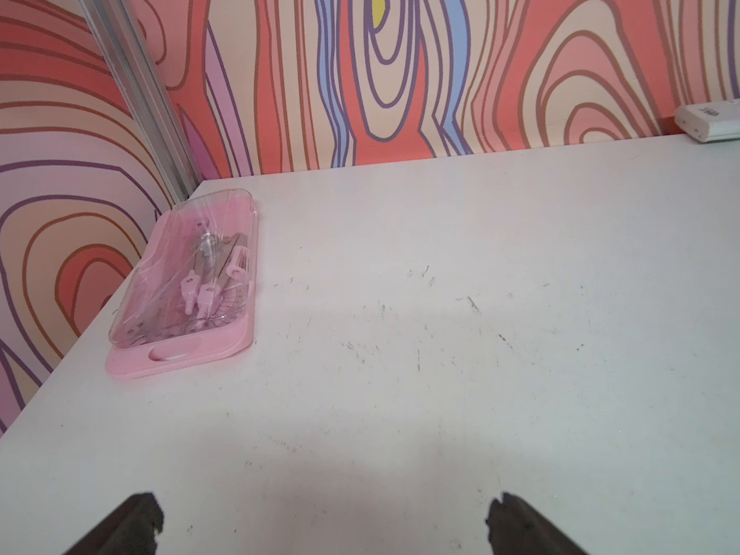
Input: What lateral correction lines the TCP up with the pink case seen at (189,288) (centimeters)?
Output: 10.7 to the left
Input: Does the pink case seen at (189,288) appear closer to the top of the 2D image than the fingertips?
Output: yes
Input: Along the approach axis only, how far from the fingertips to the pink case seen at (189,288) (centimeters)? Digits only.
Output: 20.5
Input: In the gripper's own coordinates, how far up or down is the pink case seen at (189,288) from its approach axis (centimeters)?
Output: 2.6 down
